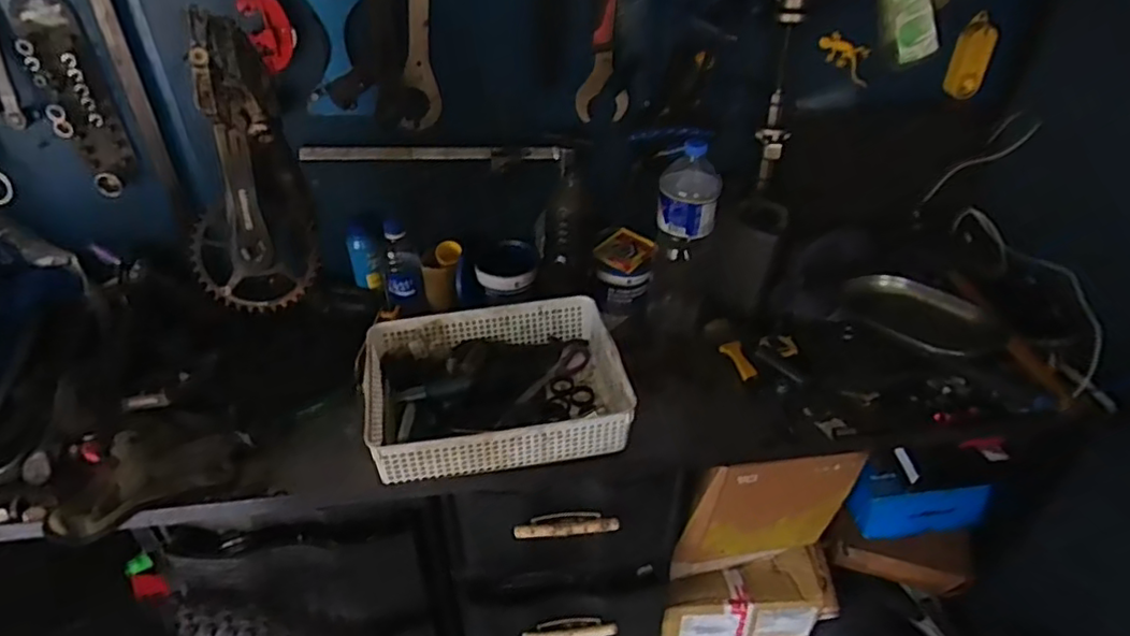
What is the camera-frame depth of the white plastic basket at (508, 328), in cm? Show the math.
Opposite edges: (363, 417), (630, 381)
Actual size across the view ≈ 36.3 cm
Size in pixels = √((630 − 363)² + (417 − 381)²) = 269 px
Focal length ≈ 670 px
Distance from the camera = focal length × actual size / size in pixels = 670 × 36.3 / 269 = 90.4 cm
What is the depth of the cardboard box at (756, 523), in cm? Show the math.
Opposite edges: (670, 576), (867, 454)
Actual size across the view ≈ 37.0 cm
Size in pixels = √((867 − 670)² + (576 − 454)²) = 232 px
Distance from the camera = focal length × actual size / size in pixels = 670 × 37.0 / 232 = 106.9 cm
